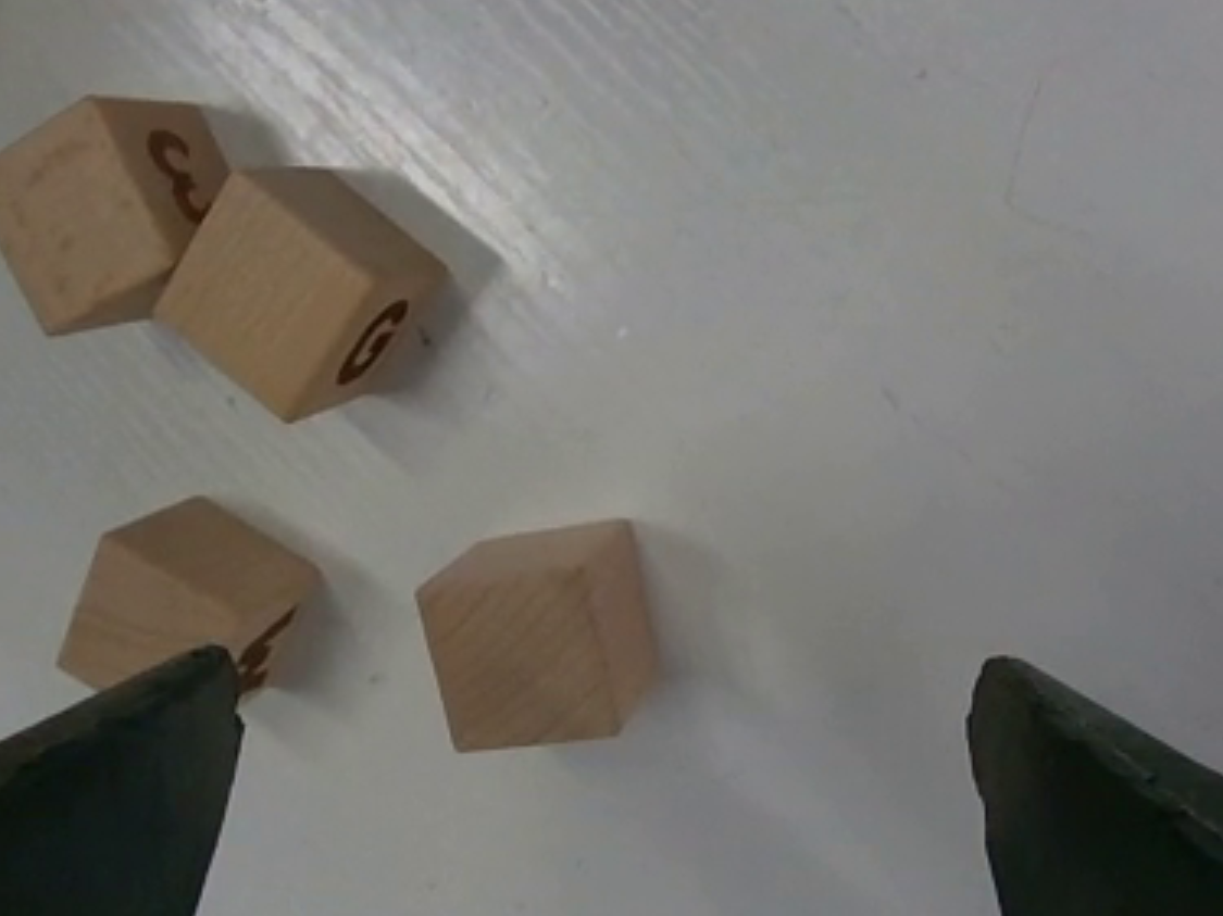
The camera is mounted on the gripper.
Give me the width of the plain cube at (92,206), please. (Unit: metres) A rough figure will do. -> Looks like 0.04 metres.
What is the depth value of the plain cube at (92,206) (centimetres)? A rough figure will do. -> About 21 centimetres from the camera.
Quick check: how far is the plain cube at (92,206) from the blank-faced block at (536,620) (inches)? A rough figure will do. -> About 4 inches.
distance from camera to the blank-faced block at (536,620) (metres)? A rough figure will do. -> 0.21 metres, roughly.
